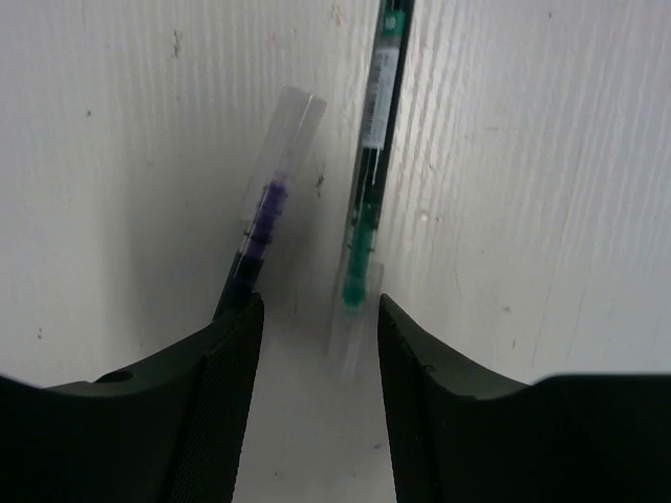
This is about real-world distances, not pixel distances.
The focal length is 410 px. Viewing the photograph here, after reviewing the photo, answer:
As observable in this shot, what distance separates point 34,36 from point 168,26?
0.042 metres

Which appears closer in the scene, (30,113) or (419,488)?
(419,488)

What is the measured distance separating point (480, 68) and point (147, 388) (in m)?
0.131

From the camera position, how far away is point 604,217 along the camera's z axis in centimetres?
14.6

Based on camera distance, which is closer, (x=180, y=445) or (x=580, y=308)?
(x=180, y=445)

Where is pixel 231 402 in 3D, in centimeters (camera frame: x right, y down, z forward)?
(-2.7, 3.8, 10.6)

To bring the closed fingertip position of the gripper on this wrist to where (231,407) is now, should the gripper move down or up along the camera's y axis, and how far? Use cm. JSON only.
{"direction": "down", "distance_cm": 2.2}

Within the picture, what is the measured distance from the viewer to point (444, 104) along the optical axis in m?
0.135

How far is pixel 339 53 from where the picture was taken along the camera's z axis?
0.427ft

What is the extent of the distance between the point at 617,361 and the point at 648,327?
0.017 m

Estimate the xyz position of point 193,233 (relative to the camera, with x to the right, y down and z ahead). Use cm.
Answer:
(-5.0, -0.9, 14.3)

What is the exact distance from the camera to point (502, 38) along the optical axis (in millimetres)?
130

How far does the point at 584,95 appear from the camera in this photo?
135 millimetres

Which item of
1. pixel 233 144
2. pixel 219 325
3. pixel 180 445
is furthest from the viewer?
pixel 233 144

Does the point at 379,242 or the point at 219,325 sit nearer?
the point at 219,325

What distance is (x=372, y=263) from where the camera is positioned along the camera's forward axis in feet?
0.484

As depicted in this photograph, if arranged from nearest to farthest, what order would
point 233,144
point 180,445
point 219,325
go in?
point 180,445
point 219,325
point 233,144

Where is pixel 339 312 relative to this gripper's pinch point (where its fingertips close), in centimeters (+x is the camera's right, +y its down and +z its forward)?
(0.8, 0.4, 0.2)

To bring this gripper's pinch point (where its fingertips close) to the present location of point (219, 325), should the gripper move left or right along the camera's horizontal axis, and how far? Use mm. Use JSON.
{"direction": "left", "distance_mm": 25}

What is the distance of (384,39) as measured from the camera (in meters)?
0.125

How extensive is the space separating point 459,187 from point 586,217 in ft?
0.158

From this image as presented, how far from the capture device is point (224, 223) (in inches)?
5.61

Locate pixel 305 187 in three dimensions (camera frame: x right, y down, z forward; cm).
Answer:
(-1.0, -2.4, 14.0)

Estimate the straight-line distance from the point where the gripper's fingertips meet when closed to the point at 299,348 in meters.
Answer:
0.020

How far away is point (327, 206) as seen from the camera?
142 millimetres

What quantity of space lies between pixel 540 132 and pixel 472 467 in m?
0.120

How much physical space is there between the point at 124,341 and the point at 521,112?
0.163 m
